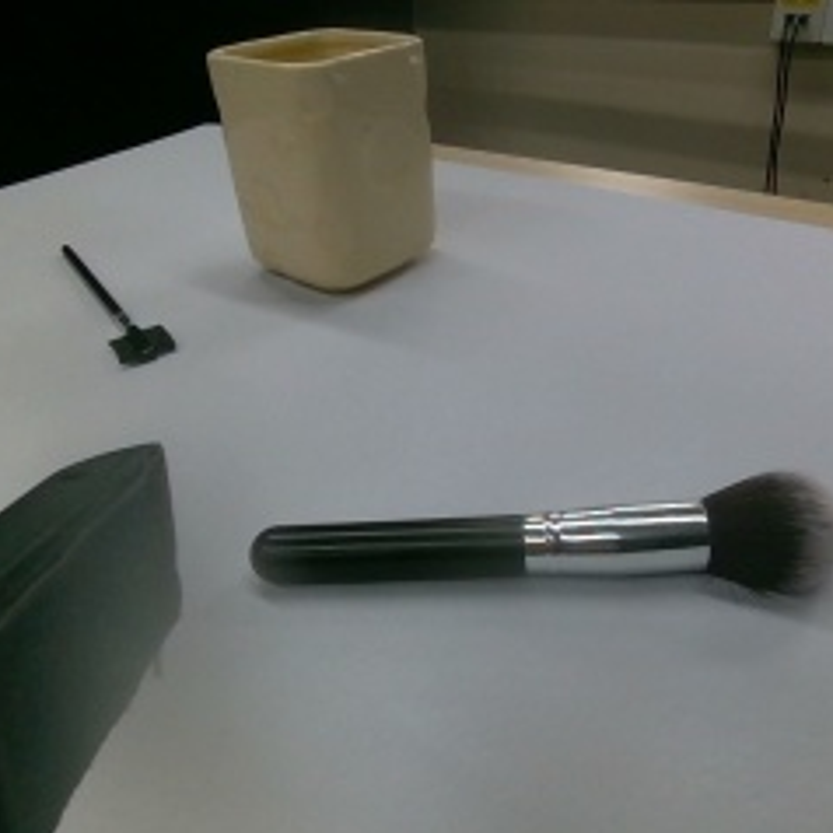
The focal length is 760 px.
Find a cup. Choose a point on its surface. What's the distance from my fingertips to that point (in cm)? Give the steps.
Where the fingertips would meet: at (531, 463), depth ≈ 11.2 cm
Cup: at (320, 92), depth ≈ 32.1 cm
Ahead = object depth - fingertip depth = 32.1 - 11.2 = 20.9 cm
Right of the fingertips ≈ -7.3 cm
Down from the fingertips ≈ -14.5 cm
Total distance = √(ahead² + right² + down²) = √(20.9² + (-7.3)² + (-14.5)²) = 26.5 cm
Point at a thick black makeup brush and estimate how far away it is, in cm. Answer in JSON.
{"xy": [754, 533], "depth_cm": 20.3}
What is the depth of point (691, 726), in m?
0.178
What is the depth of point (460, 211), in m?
0.467
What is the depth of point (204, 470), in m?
0.268
